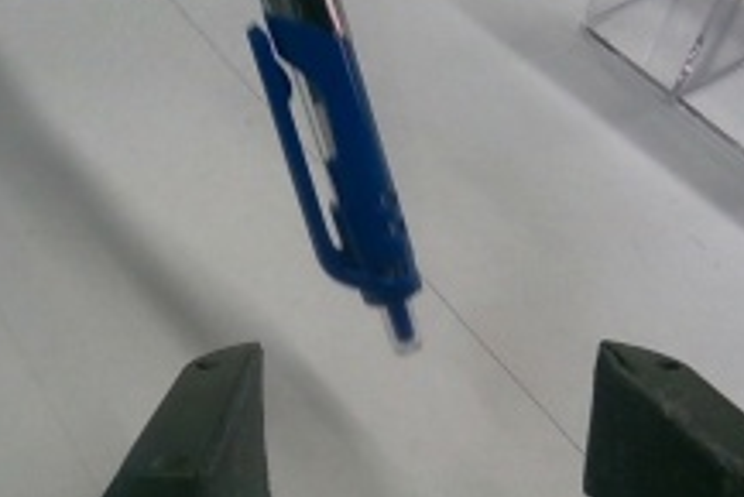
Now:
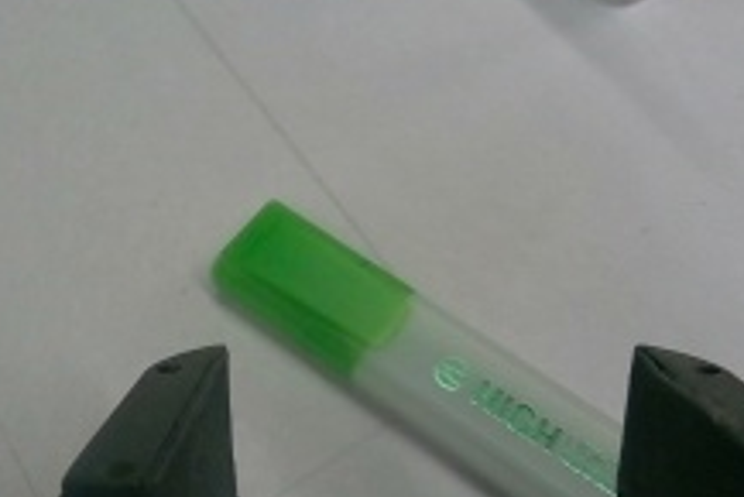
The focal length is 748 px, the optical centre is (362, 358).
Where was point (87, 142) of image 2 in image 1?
[361, 469]
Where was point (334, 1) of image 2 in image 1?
[602, 285]
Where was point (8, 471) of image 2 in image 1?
out of view
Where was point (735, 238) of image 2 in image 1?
out of view
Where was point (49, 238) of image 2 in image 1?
out of view
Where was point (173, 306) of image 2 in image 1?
out of view
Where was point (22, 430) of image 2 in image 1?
out of view
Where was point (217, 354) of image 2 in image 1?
on the gripper
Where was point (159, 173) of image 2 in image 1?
out of view
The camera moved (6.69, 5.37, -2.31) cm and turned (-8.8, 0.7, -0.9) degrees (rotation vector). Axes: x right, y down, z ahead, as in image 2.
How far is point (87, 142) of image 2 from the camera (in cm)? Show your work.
In image 1: (361, 469)
Lens distortion: small
Without the rotation = (361, 469) rotated by (8.8, -0.7, 0.9) degrees = (351, 353)
Shift in x = 351 − 87 = 264 px
Pixels from centre = 351 − 362 = -11 px
Depth = (focal length × move right − pixels from centre × move ahead) ÷ shift = (748 × 6.69 − (-11) × (-2.31)) ÷ 264 = (5004.12 − 25.41) ÷ 264 = 4978.71 ÷ 264 = 18.9 cm
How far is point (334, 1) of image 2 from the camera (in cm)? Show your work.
In image 1: (602, 285)
Lens distortion: small
Without the rotation = (602, 285) rotated by (8.8, -0.7, 0.9) degrees = (600, 171)
Shift in x = 600 − 334 = 266 px
Pixels from centre = 600 − 362 = 238 px
Depth = (focal length × move right − pixels from centre × move ahead) ÷ shift = (748 × 6.69 − 238 × (-2.31)) ÷ 266 = (5004.12 − (-549.78)) ÷ 266 = 5553.9 ÷ 266 = 20.9 cm
